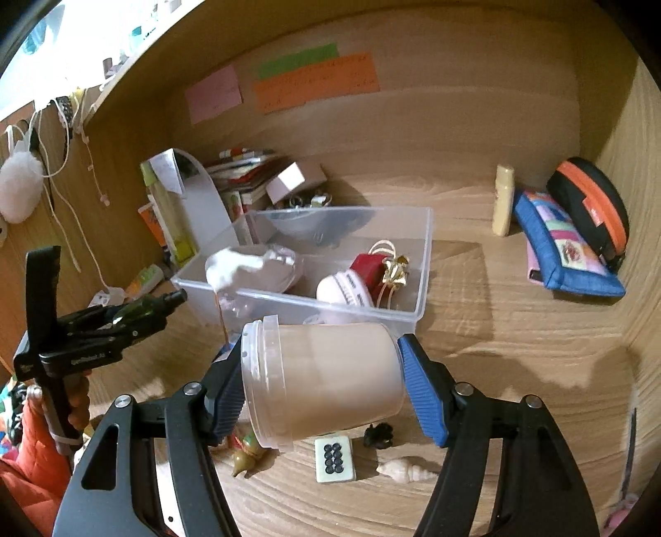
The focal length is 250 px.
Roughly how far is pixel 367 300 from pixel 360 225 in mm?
138

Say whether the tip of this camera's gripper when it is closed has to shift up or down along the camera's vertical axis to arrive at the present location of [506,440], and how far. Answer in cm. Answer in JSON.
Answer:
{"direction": "down", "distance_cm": 1.9}

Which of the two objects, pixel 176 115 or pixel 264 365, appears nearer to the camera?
pixel 264 365

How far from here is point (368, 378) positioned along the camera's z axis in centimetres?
9.8

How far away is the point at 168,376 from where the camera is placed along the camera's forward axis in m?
0.237

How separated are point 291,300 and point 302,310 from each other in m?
0.012

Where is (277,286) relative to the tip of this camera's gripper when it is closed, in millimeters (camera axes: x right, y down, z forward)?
(-45, -27, 96)

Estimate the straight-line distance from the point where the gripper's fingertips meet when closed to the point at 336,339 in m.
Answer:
0.025

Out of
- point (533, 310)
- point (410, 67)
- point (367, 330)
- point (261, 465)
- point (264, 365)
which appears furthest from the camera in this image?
point (410, 67)

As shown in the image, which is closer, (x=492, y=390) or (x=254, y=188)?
(x=492, y=390)

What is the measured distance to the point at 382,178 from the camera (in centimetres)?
37.7

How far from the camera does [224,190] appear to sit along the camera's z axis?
36.3 cm

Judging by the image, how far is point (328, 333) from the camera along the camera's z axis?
109mm

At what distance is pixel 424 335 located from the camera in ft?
0.724

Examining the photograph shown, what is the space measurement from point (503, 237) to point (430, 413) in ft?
1.104

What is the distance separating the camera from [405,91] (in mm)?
277

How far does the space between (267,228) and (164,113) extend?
42.0cm

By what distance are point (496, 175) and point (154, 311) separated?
1.427 ft

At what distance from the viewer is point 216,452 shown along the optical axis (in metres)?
0.162

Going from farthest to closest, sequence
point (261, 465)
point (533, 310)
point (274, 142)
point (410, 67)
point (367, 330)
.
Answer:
point (274, 142) → point (410, 67) → point (533, 310) → point (261, 465) → point (367, 330)

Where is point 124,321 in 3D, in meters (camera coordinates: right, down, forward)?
(-0.181, 0.041, 0.174)

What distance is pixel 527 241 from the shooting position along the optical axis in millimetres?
277

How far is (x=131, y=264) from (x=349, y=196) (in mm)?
449

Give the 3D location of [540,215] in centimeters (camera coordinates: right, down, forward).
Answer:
(25.1, -7.0, 21.4)

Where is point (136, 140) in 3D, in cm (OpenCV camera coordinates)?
(-40.1, -28.6, 37.1)

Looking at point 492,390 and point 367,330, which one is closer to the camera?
point 367,330

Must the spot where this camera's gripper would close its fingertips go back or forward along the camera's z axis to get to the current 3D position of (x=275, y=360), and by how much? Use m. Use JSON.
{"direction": "back", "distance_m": 0.037}
